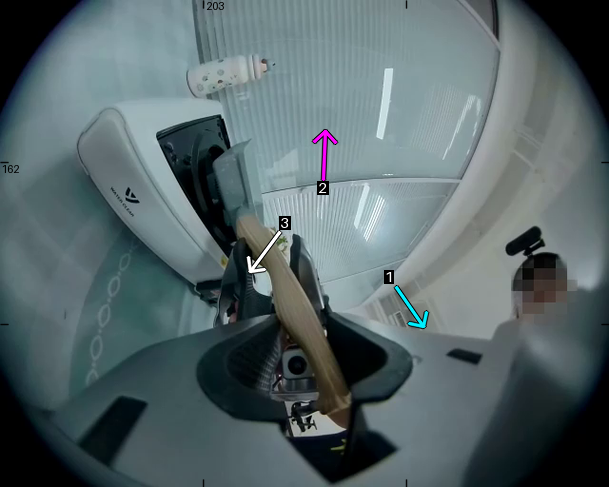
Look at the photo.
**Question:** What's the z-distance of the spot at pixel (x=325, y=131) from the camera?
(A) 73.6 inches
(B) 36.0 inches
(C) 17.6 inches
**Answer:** C

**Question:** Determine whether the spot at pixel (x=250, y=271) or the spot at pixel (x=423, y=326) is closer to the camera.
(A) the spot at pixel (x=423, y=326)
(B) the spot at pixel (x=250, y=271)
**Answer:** B

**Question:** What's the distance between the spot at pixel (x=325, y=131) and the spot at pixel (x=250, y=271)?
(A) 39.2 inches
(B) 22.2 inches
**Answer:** B

